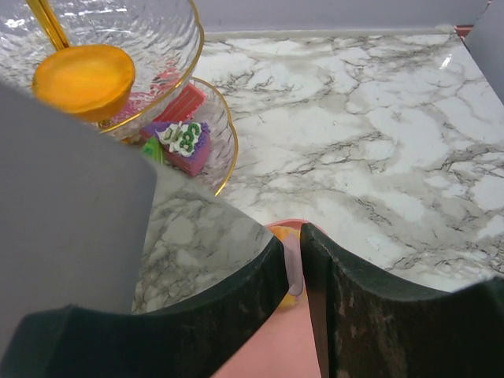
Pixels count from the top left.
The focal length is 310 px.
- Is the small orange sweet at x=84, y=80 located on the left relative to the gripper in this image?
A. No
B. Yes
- B
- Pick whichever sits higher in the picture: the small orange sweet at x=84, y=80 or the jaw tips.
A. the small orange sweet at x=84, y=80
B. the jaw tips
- A
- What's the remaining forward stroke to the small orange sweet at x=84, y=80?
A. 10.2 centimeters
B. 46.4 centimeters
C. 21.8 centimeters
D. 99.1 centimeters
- A
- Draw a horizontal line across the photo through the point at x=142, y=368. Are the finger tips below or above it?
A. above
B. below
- A
